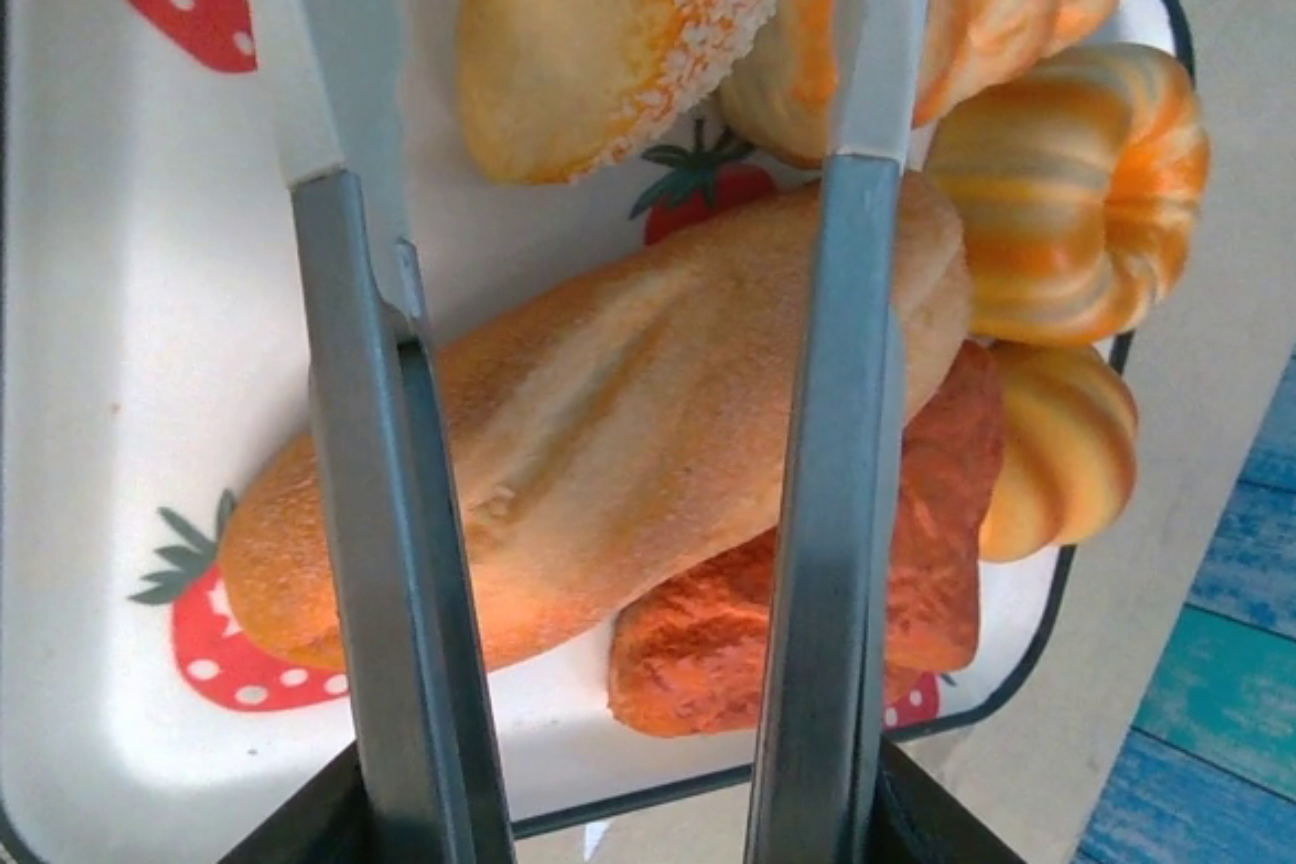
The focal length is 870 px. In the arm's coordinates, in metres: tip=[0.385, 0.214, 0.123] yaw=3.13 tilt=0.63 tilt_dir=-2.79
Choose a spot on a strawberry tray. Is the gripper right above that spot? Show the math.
Strawberry tray: at (133, 360)
Spot straight below the gripper: (619, 760)
Gap right in the picture ≈ -0.033 m
Gap up in the picture ≈ 0.035 m
Picture right, in the arm's axes = (cos(yaw), sin(yaw)) = (cos(3.13), sin(3.13)) = (-1.000, 0.012)
Picture up, in the arm's axes = (-sin(yaw), cos(yaw)) = (-0.012, -1.000)
Move = gap right × picture right + gap up × picture up = -0.033 × (-1.000, 0.012) + 0.035 × (-0.012, -1.000) = (0.033, -0.035) m
New position = tip + move = (0.385, 0.214) + (0.033, -0.035) = (0.418, 0.179) m
Length of the move = √(0.033² + (-0.035)²) = 0.048 m
Lined up (within 0.02 m)? 0.048 ≥ 0.02, so no
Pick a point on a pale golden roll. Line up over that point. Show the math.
Pale golden roll: at (1074, 164)
Spot straight below the gripper: (619, 760)
Gap right in the picture ≈ 0.192 m
Gap up in the picture ≈ 0.071 m
Picture right, in the arm's axes = (cos(yaw), sin(yaw)) = (cos(3.13), sin(3.13)) = (-1.000, 0.012)
Picture up, in the arm's axes = (-sin(yaw), cos(yaw)) = (-0.012, -1.000)
Move = gap right × picture right + gap up × picture up = 0.192 × (-1.000, 0.012) + 0.071 × (-0.012, -1.000) = (-0.193, -0.069) m
New position = tip + move = (0.385, 0.214) + (-0.193, -0.069) = (0.192, 0.145) m
Length of the move = √((-0.193)² + (-0.069)²) = 0.205 m
Lined up already (within 0.02 m)? 0.205 ≥ 0.02, so no
